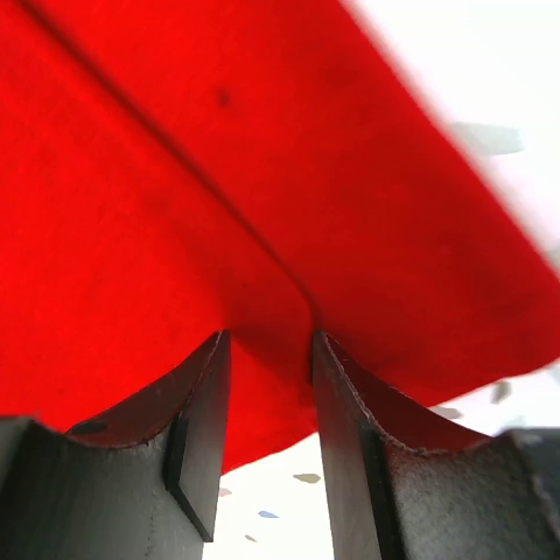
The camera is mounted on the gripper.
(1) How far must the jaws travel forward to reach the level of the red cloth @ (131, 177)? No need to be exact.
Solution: Approx. 0.04m
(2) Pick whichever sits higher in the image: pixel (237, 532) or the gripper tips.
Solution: The gripper tips
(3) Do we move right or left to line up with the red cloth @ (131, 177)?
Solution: Left
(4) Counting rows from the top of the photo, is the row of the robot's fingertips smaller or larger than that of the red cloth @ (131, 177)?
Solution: Larger
